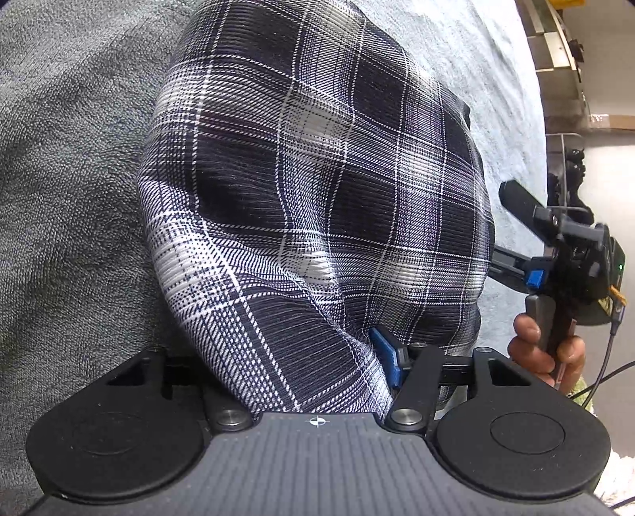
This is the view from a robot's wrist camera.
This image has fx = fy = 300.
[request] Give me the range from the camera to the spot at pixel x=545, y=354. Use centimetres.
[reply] The spot at pixel x=545, y=354 sits about 16.4 cm away.
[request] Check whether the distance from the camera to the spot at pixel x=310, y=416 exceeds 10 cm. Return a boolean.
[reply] False
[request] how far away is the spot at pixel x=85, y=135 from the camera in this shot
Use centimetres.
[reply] I'd estimate 8.5 cm.
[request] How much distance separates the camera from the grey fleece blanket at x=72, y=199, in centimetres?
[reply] Estimated at 8.7 cm.
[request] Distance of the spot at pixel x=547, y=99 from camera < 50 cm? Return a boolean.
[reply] False
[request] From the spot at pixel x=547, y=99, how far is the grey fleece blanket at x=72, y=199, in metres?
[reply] Somewhere around 1.903 m.
